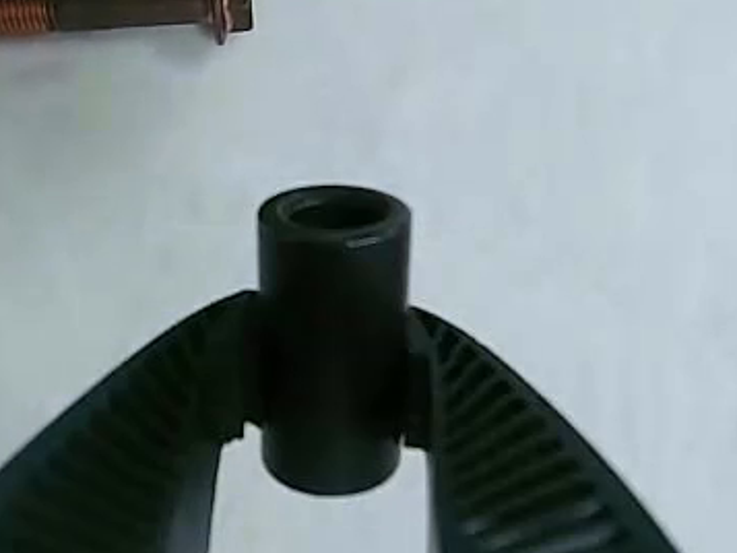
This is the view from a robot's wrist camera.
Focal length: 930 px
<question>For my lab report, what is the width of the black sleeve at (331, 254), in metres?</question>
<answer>About 0.020 metres, judging by the image.</answer>
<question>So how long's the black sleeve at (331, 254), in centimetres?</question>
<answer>4.4 centimetres.</answer>
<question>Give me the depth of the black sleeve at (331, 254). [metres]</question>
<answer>Around 0.119 metres.</answer>
